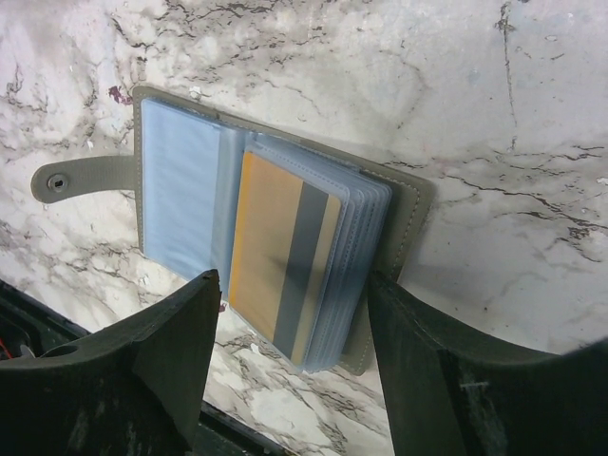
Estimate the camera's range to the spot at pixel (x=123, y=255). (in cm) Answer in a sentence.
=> The spot at pixel (x=123, y=255) has a depth from the camera of 26.1 cm.
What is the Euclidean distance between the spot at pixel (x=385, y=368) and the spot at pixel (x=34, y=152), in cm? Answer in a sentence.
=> The spot at pixel (x=34, y=152) lies at a distance from the spot at pixel (x=385, y=368) of about 29.3 cm.
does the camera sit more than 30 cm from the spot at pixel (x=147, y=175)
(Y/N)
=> N
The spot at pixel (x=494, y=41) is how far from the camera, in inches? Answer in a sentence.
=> The estimated depth of the spot at pixel (x=494, y=41) from the camera is 4.6 in.
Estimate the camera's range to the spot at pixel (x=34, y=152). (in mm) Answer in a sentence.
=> The range from the camera to the spot at pixel (x=34, y=152) is 272 mm.
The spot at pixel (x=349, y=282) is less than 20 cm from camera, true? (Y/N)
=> Y
